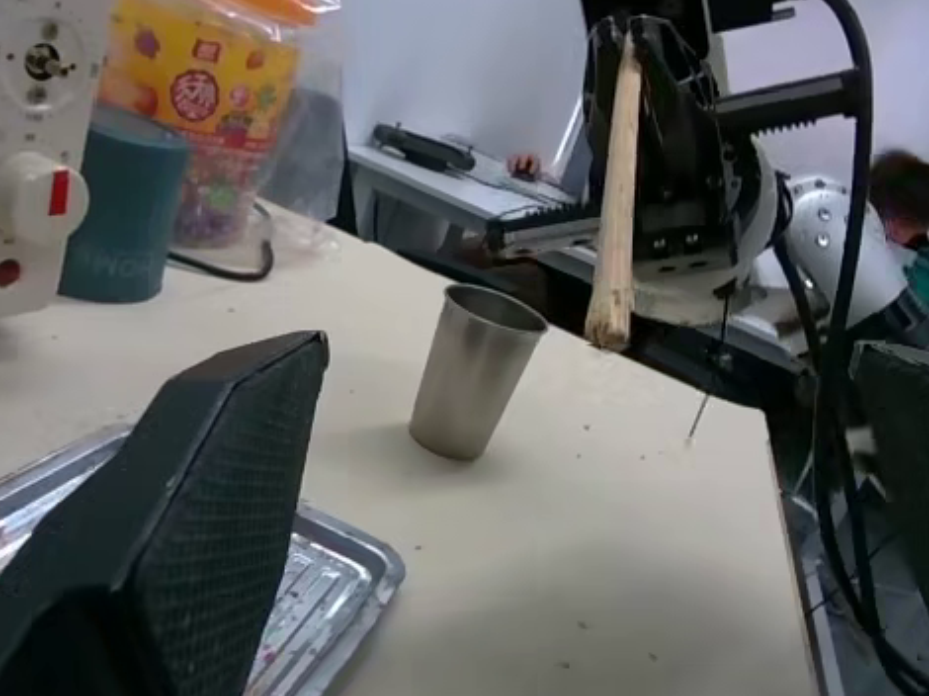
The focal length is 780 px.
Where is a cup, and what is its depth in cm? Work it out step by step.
Position in the image: (477, 368)
Edge pixels: (446, 458), (501, 293)
Span in the image = sqrt((501 - 446)**2 + (458 - 293)**2) = 174 px
Physical span ~ 10.3 cm
Depth = focal length * physical span / span in the image = 780 * 10.3 / 174 = 46.2 cm
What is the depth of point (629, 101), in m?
0.19
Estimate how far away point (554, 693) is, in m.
0.30
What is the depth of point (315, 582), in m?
0.30
